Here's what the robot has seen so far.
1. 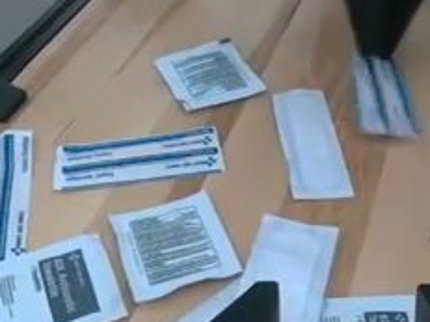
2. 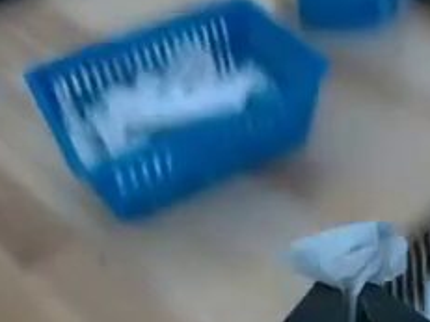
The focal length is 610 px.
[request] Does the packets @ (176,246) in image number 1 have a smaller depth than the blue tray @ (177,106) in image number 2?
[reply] Yes
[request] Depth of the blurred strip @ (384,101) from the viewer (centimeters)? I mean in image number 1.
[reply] Roughly 38 centimeters
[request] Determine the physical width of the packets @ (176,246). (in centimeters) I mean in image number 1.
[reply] Roughly 5 centimeters
